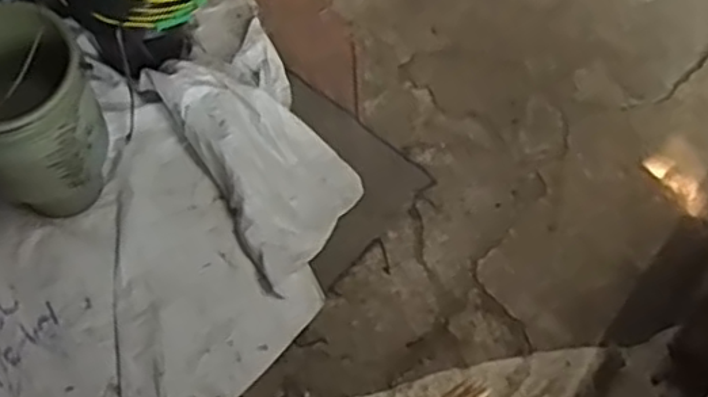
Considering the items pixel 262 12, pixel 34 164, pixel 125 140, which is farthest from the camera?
pixel 262 12

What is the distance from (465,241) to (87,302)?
2.430 feet

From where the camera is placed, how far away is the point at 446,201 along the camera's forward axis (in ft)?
5.183

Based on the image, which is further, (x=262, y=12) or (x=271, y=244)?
(x=262, y=12)

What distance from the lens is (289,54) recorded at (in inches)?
65.36

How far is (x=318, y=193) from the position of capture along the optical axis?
4.893 ft

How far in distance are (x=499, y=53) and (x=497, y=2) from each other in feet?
0.489

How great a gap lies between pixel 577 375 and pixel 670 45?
2.749 feet

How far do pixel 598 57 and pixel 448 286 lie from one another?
2.241 feet

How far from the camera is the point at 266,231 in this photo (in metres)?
1.420

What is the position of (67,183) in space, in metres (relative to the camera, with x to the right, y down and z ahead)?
(-0.490, -0.026, 1.269)

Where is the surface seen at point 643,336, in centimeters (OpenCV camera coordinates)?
(56.0, 27.0, 152.9)

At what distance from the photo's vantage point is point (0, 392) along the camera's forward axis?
1.260m

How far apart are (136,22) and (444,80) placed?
695mm

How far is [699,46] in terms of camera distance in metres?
1.867

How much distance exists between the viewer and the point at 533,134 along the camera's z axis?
1686mm

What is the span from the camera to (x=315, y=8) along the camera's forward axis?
173.9 centimetres

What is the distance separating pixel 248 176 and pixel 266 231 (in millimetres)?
110

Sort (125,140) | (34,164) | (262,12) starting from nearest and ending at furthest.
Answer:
(34,164), (125,140), (262,12)

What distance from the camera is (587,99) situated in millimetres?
1729

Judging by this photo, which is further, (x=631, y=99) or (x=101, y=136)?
(x=631, y=99)

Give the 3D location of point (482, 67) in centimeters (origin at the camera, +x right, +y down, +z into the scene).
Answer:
(28.4, -29.3, 176.1)

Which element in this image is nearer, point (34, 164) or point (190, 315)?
point (34, 164)
